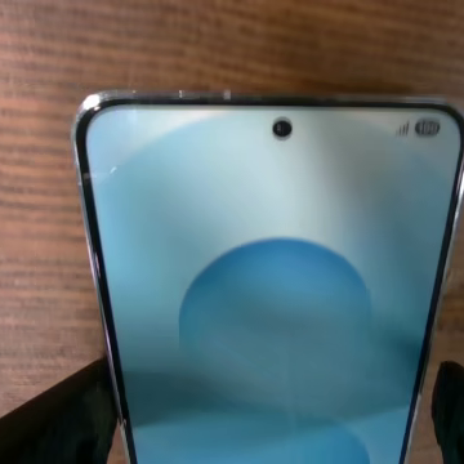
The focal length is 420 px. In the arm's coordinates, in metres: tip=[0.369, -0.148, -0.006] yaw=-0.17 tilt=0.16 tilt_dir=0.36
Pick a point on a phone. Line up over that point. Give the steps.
Phone: at (272, 201)
Spot straight below the gripper: (279, 381)
Gap right in the image ≈ -0.002 m
Gap up in the image ≈ 0.044 m
Image right, in the arm's axes = (cos(yaw), sin(yaw)) = (cos(-0.17), sin(-0.17)) = (0.986, -0.169)
Image up, in the arm's axes = (-sin(yaw), cos(yaw)) = (0.169, 0.986)
Move = gap right × image right + gap up × image up = -0.002 × (0.986, -0.169) + 0.044 × (0.169, 0.986) = (0.005, 0.044) m
Target = tip + move = (0.369, -0.148) + (0.005, 0.044) = (0.374, -0.104) m
Distance to move = √(0.005² + 0.044²) = 0.044 m
Lined up before moving (within 0.02 m)? 0.044 ≥ 0.02, so no
